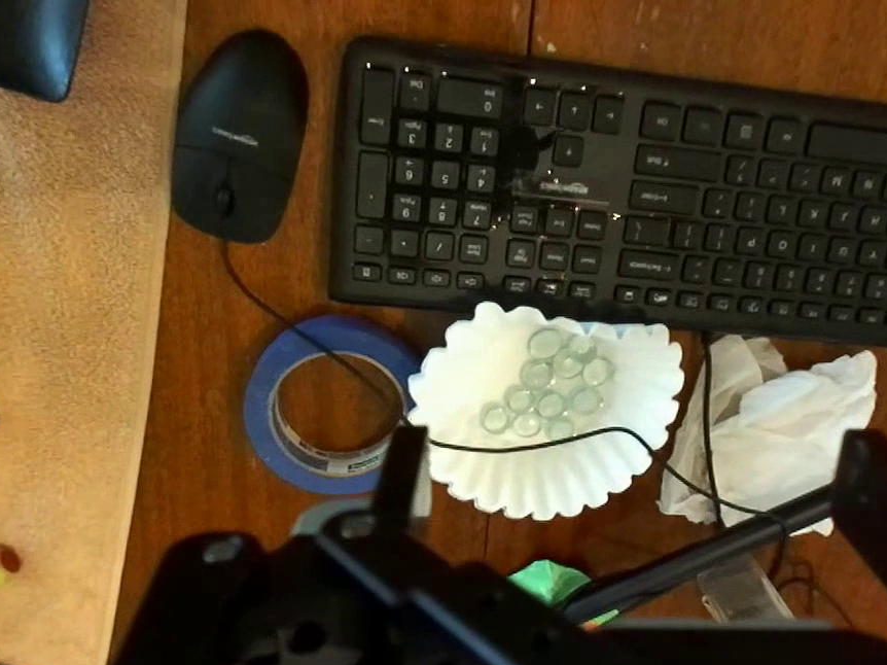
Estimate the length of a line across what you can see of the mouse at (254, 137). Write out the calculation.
Real size ~ 6.1 cm
Edges: (176, 125), (301, 145)
Size in the image = sqrt((301 - 176)**2 + (145 - 125)**2) = 127 px
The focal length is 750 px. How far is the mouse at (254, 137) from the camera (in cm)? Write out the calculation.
Distance from the camera = focal length * real size / size in the image = 750 * 6.1 / 127 = 36.0 cm
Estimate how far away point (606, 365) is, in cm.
46.7
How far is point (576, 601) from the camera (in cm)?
47.5
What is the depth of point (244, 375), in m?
0.45
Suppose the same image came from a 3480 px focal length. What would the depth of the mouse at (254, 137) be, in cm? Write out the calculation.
Distance from the camera = focal length * real size / size in the image = 3480 * 6.1 / 127 = 167.1 cm
